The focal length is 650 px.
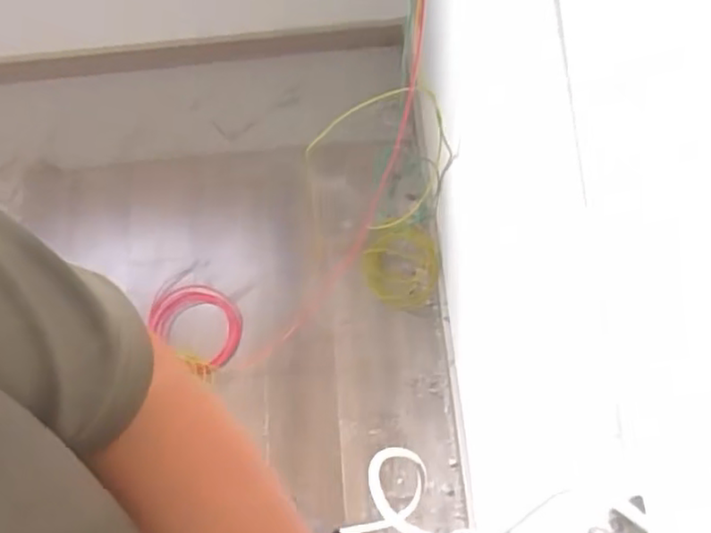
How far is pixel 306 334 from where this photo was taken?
4.421 feet

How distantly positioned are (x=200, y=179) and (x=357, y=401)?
621mm

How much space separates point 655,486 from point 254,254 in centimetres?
90.7

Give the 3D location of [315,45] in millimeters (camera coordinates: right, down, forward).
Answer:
(-89, -495, 1466)

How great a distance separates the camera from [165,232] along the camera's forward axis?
1485 mm

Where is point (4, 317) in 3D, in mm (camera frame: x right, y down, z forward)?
(-130, 19, 252)

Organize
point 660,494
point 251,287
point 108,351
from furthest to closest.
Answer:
point 251,287
point 660,494
point 108,351

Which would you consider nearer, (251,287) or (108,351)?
(108,351)

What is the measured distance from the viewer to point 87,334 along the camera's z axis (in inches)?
11.31

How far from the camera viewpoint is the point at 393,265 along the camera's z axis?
4.301 ft

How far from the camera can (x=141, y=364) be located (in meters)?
0.313

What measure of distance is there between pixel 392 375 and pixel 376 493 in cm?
80.0

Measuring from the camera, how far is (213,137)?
61.02 inches

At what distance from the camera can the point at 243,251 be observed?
57.17 inches

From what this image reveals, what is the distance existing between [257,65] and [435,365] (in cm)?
79.7

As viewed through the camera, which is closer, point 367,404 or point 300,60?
point 367,404

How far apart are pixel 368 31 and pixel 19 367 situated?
4.283ft

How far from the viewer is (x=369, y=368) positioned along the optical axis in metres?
1.308

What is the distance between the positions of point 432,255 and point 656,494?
0.576m

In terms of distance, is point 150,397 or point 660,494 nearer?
point 150,397

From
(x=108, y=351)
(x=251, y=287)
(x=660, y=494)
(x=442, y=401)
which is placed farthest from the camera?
(x=251, y=287)

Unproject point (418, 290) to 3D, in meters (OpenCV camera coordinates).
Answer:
(0.128, 0.048, 1.304)

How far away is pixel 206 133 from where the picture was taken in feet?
5.079
